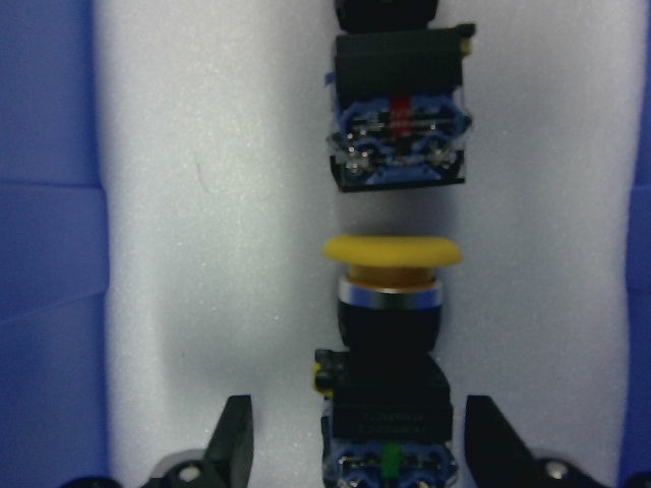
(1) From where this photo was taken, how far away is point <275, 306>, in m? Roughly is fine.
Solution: Point <275, 306> sits about 0.15 m away.
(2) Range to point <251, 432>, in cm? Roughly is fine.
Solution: It's about 15 cm away.
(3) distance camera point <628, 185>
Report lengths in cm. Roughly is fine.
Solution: 15 cm, roughly.
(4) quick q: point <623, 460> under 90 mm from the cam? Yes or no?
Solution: no
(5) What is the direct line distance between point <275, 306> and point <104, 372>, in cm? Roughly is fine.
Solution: Around 6 cm.
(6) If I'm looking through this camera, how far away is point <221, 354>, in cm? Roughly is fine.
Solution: Maybe 16 cm.
